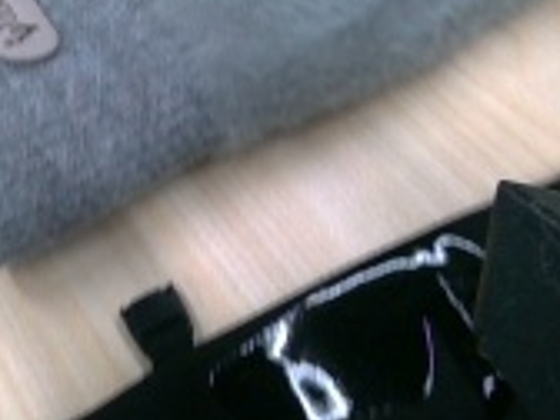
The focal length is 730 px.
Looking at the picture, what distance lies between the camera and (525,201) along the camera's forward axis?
0.092 meters

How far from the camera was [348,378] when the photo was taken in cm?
15.7

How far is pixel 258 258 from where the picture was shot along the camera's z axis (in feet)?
0.567

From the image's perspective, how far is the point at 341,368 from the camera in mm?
158

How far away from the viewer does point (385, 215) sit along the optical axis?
18.1cm

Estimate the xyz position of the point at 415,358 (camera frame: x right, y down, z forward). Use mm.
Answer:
(27, 31, 160)

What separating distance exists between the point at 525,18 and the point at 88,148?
127 mm

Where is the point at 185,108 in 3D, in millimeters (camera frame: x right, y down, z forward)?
(-21, -22, 158)

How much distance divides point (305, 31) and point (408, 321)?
0.219 feet

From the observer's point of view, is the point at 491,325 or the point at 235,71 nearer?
the point at 491,325

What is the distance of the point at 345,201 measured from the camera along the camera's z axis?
181mm

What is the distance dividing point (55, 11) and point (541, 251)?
0.392ft

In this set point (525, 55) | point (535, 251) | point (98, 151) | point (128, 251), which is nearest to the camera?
point (535, 251)

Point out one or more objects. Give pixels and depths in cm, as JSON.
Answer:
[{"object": "glossy black panel", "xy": [348, 391], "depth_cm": 15.5}]

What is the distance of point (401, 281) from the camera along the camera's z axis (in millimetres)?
168

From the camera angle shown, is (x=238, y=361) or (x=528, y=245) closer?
(x=528, y=245)

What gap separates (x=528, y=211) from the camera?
0.092m
